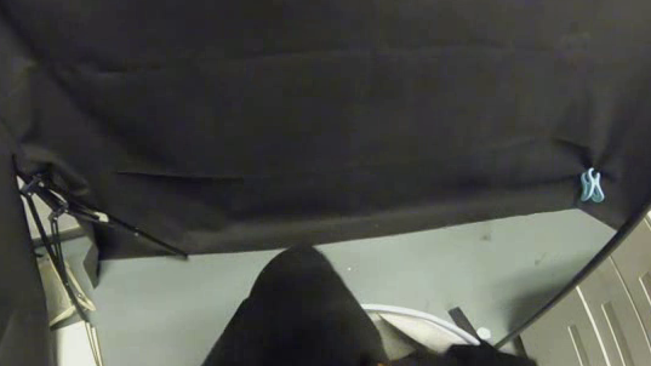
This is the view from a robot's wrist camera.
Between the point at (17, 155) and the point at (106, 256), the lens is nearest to the point at (17, 155).
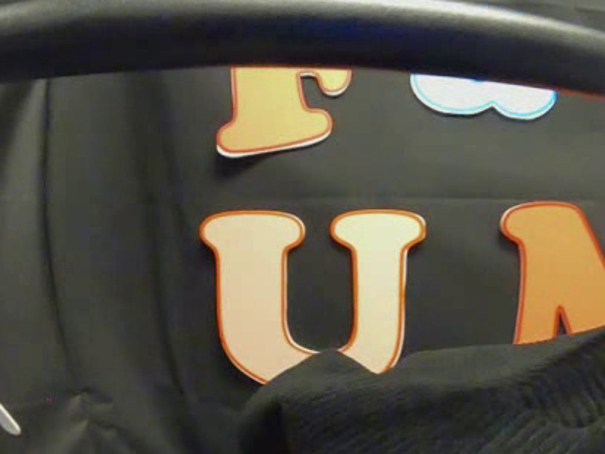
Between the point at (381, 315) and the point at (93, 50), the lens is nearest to the point at (93, 50).
